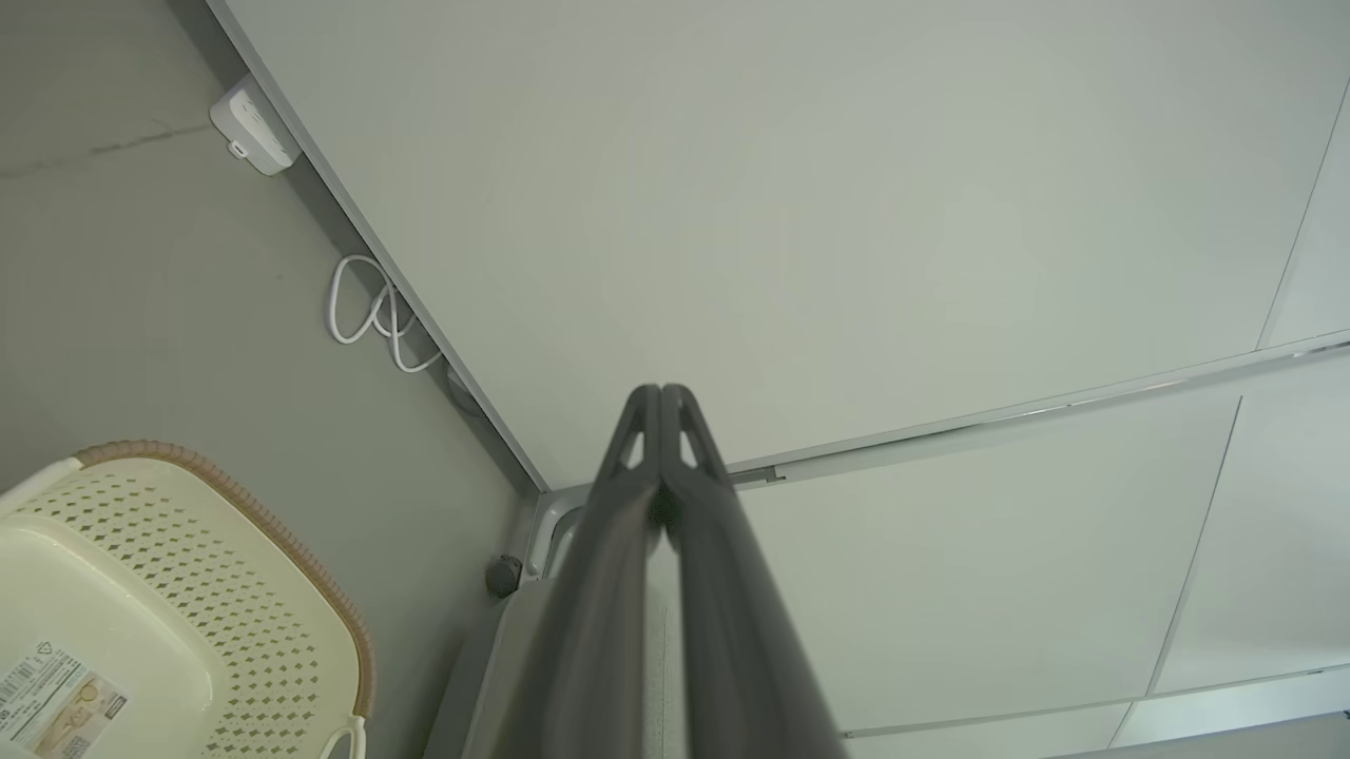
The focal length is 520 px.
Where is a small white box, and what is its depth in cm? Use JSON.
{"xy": [246, 119], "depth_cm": 59.1}
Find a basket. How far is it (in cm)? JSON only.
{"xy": [185, 641], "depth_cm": 40.3}
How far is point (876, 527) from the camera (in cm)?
96.9
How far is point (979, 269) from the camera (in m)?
0.684
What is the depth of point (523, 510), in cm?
96.2
